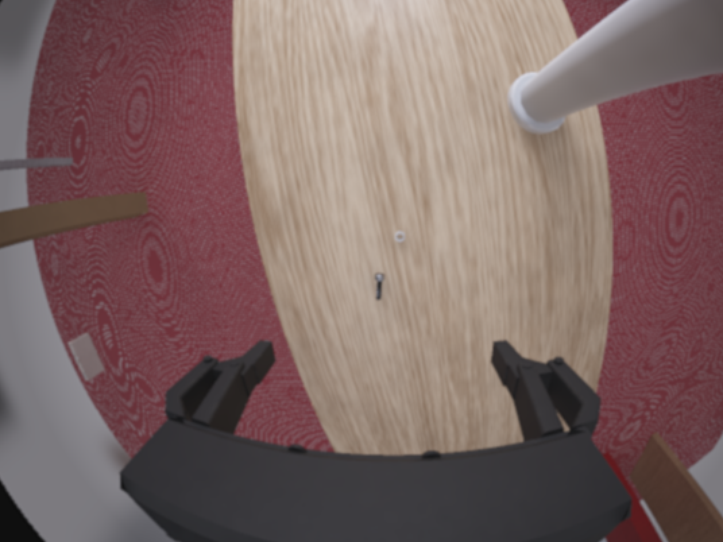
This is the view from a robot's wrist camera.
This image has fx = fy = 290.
the spot at (567, 100) offset from gripper (L/R):
18.5 cm to the right
the spot at (351, 348) offset from gripper (L/R):
6.7 cm to the left
the bolt distance from fingertips:
27.0 cm
measured depth of the spot at (567, 100):
23.9 cm
the spot at (383, 46) vertical alignment error from the gripper's centerline, hand camera:
29.4 cm up
